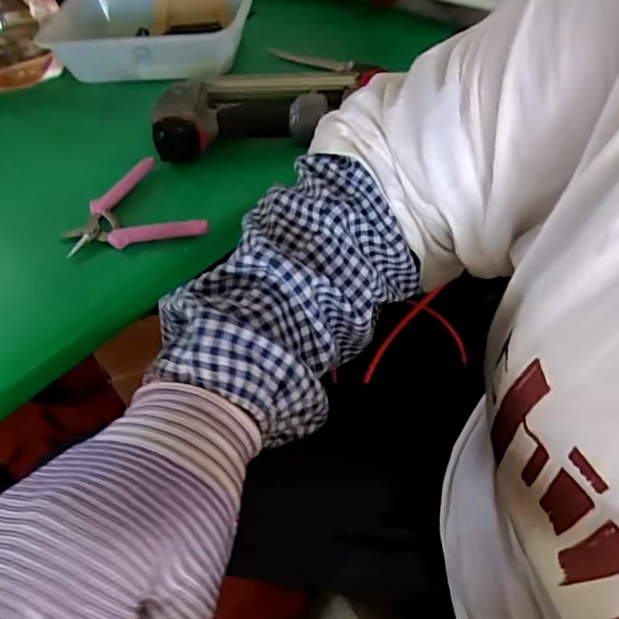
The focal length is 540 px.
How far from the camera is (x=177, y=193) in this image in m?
0.57

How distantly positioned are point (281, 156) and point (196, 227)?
142 mm

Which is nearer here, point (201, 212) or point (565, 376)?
point (565, 376)

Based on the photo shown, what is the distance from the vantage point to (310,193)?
0.31 meters

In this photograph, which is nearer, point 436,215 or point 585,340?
point 585,340

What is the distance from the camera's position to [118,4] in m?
0.79

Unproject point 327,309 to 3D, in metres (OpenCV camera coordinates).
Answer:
(0.009, 0.000, 0.288)

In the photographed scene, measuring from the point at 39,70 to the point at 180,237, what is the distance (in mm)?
430

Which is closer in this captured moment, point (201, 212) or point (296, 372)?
point (296, 372)

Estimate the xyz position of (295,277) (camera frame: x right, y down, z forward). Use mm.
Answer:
(-7, -16, 258)

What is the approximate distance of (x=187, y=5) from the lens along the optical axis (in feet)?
2.57

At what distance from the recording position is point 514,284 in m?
0.29

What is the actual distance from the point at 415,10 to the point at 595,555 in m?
0.75

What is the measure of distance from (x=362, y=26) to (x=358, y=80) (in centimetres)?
22.1

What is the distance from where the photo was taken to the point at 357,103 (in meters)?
0.32

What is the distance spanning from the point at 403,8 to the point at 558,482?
73.1 cm

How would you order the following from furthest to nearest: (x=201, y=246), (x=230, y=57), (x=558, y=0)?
1. (x=230, y=57)
2. (x=201, y=246)
3. (x=558, y=0)

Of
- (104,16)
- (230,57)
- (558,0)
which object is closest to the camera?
(558,0)

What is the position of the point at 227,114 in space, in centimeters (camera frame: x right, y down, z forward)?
(-9.2, -21.7, 59.3)

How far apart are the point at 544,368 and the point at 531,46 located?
0.462 feet

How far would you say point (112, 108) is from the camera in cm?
69.5

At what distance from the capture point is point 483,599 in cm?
32.2

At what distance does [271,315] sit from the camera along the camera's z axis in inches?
10.23
